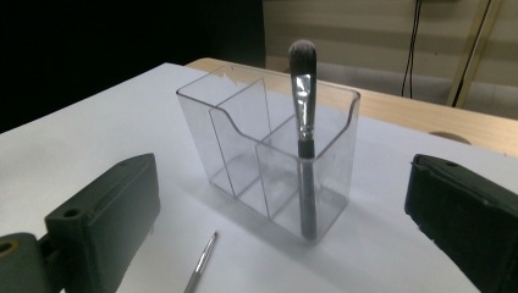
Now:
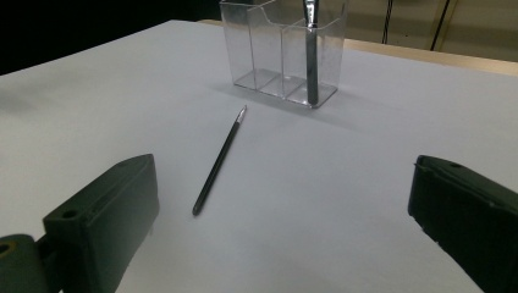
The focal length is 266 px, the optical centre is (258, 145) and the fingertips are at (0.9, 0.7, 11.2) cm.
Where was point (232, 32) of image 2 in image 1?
[196, 129]
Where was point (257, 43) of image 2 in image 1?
[226, 144]
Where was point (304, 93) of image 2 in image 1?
[297, 218]
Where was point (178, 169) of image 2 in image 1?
out of view
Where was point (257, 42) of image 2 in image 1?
[226, 143]
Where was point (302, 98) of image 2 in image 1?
[294, 222]
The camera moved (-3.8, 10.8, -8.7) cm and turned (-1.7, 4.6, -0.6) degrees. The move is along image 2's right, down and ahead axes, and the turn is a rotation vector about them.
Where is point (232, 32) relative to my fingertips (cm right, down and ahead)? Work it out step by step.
In image 1: (196, 129)
Lens distortion: small
Corrected for the turn = (196, 129) rotated by (1.7, -4.6, 0.6) degrees = (173, 120)
Parallax in y = 120 - 32 = 88 px
Pixels from centre = 120 - 145 = -25 px
Depth = (focal length * move down - pixels from centre * move ahead) / parallax = (266 * 10.8 - (-25) * (-8.7)) / 88 = (2872.8 - 217.5) / 88 = 2655.3 / 88 = 30.2 cm
Right of the camera = (x - centre x) * depth / focal length = (232 - 258) * 30.2 / 266 = -3.0 cm
Down from the camera = (y - centre y) * depth / focal length = (32 - 145) * 30.2 / 266 = -12.8 cm
Offset = (right, down, depth) - fingertips = (-3.0, -12.8, 30.2) - (0.9, 0.7, 11.2) = (-3.9, -13.5, 19.0) cm
Between the fingers? no
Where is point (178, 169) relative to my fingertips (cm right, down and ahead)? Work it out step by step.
In image 1: out of view, so can't triangulate
Depth by eye ≈ 23.5 cm
Right of the camera = (x - centre x) * depth / focal length = (178 - 258) * 23.5 / 266 = -7.1 cm
Down from the camera = (y - centre y) * depth / focal length = (169 - 145) * 23.5 / 266 = 2.1 cm
Offset = (right, down, depth) - fingertips = (-7.1, 2.1, 23.5) - (0.9, 0.7, 11.2) = (-8.0, 1.4, 12.3) cm
Between the fingers? no
